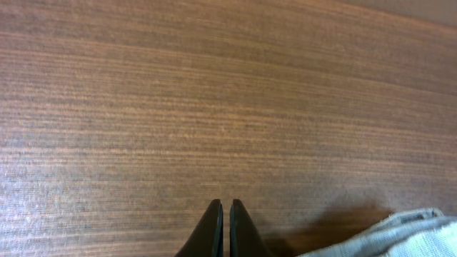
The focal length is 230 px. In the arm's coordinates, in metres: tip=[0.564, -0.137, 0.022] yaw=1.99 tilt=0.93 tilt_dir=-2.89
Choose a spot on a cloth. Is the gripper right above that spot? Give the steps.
Cloth: pixel (416, 233)
Spot straight below the gripper: (214, 217)
Gap right in the image ≈ 0.125 m
Gap up in the image ≈ -0.007 m
Image right, in the arm's axes = (cos(yaw), sin(yaw)) = (cos(1.99), sin(1.99)) = (-0.407, 0.913)
Image up, in the arm's axes = (-sin(yaw), cos(yaw)) = (-0.913, -0.407)
Move = gap right × image right + gap up × image up = 0.125 × (-0.407, 0.913) + (-0.007) × (-0.913, -0.407) = (-0.044, 0.117) m
New position = tip + move = (0.564, -0.137) + (-0.044, 0.117) = (0.520, -0.020) m
Distance to move = √((-0.044)² + 0.117²) = 0.125 m
Lined up (within 0.02 m)? 0.125 ≥ 0.02, so no
